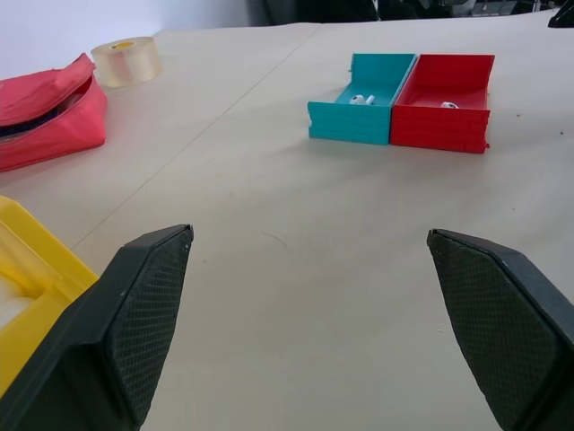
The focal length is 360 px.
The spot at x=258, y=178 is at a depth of 34 cm.
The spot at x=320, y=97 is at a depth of 45 cm.
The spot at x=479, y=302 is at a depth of 8 cm.
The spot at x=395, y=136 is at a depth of 33 cm.
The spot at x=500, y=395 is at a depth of 7 cm.
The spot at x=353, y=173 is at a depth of 32 cm.
